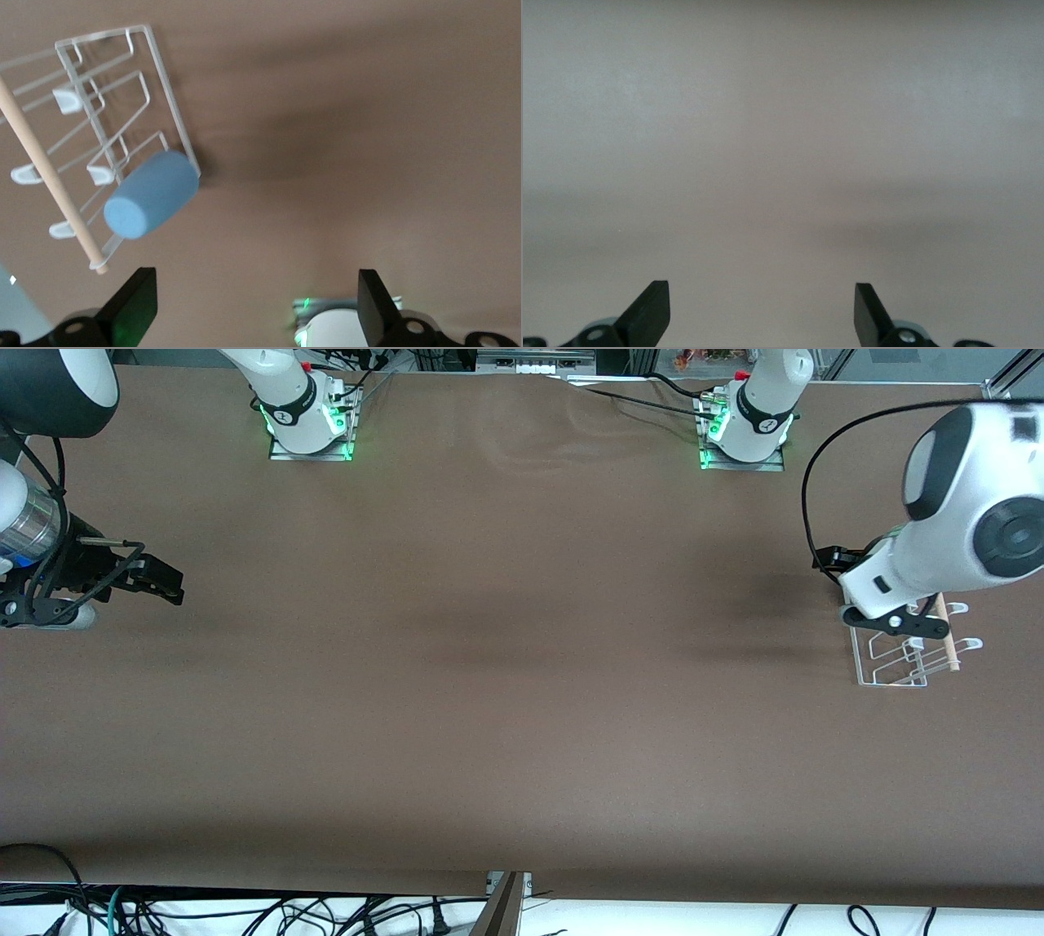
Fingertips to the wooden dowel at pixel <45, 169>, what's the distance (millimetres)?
275 millimetres.
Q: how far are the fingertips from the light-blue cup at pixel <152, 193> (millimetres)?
265 millimetres.
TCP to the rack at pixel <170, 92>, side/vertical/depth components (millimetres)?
Left 139 millimetres, up 107 millimetres, forward 305 millimetres.
